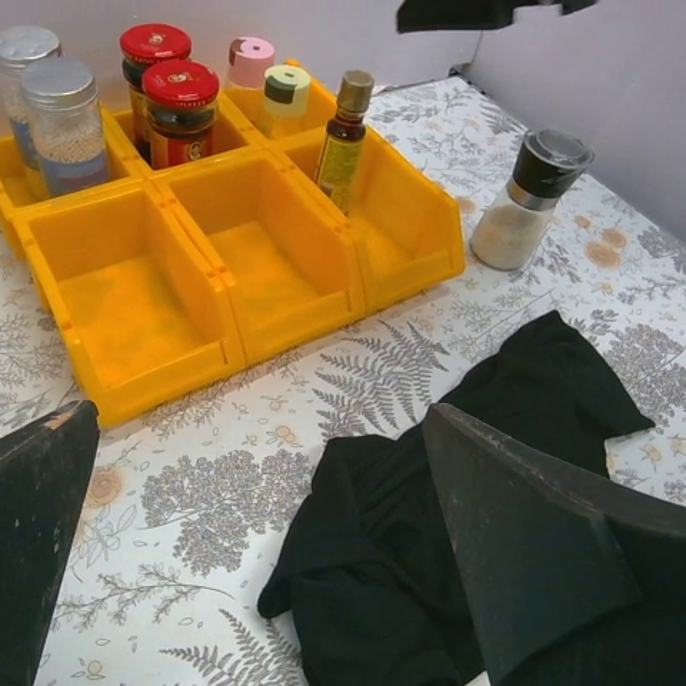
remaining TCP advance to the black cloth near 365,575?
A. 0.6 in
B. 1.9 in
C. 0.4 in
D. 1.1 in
D.
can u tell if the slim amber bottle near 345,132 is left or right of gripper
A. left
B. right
B.
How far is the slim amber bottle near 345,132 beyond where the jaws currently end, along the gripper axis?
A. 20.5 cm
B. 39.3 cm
B.
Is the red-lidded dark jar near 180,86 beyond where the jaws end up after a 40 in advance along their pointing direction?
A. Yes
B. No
B.
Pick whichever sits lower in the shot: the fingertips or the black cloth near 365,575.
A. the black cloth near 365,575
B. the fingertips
A.
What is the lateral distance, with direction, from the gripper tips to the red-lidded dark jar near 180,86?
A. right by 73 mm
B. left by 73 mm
B.
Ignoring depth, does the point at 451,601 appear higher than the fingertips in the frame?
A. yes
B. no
B.
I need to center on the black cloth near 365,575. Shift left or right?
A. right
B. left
A.
